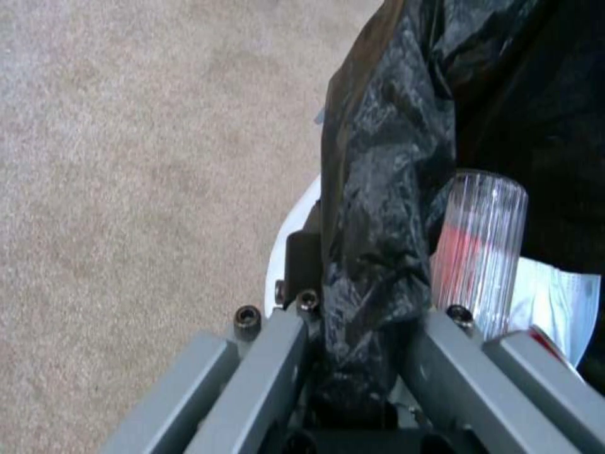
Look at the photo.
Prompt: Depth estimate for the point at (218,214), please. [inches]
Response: That's 18.2 inches.

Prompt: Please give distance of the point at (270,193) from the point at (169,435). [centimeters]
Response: They're about 44.1 centimeters apart.

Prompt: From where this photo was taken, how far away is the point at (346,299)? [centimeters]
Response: Its depth is about 9.1 centimeters.

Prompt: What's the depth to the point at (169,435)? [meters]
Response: Approximately 0.072 meters.

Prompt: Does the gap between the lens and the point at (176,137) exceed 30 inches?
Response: nope

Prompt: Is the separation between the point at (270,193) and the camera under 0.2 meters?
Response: nope

